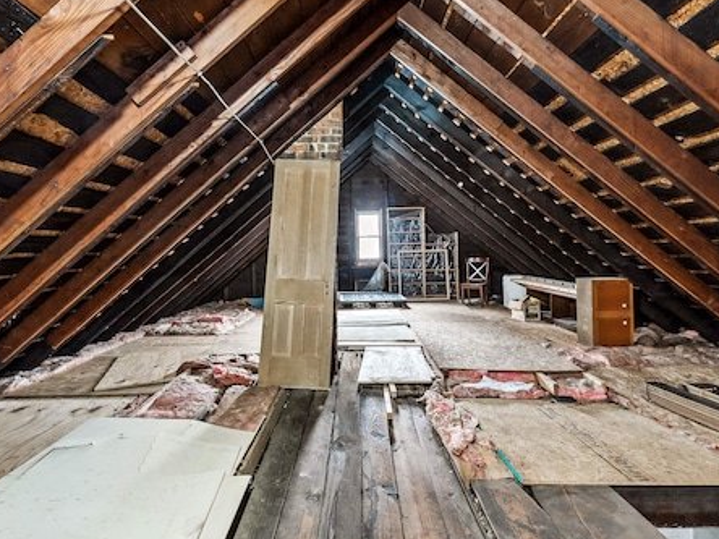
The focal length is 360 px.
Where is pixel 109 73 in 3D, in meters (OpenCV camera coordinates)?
(-1.09, -0.86, 1.49)

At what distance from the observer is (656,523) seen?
191cm

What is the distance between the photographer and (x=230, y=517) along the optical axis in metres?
1.48

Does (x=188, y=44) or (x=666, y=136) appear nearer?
(x=188, y=44)

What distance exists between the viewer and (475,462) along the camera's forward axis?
6.72 feet

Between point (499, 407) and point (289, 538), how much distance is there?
6.36ft

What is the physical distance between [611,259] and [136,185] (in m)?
4.73

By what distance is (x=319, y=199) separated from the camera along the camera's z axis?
294 centimetres

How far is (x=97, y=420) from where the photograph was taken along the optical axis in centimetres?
223

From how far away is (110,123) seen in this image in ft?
5.13

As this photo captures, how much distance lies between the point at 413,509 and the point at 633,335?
3.98 meters

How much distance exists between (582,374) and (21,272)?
429 centimetres

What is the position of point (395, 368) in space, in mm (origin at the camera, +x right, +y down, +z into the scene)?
(301, 839, 3208)

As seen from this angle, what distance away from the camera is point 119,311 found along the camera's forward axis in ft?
13.5

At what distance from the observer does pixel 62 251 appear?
2177mm

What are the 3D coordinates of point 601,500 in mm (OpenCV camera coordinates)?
(1102, 1054, 1784)

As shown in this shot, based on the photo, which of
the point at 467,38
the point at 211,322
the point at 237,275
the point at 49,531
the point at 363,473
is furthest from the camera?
the point at 237,275

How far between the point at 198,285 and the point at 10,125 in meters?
5.28

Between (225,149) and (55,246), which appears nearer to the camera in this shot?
(55,246)

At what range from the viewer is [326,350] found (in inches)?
113

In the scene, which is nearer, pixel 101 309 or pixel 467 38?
pixel 467 38

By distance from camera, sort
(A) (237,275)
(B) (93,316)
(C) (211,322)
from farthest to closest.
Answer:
(A) (237,275)
(C) (211,322)
(B) (93,316)

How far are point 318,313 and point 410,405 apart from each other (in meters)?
0.96
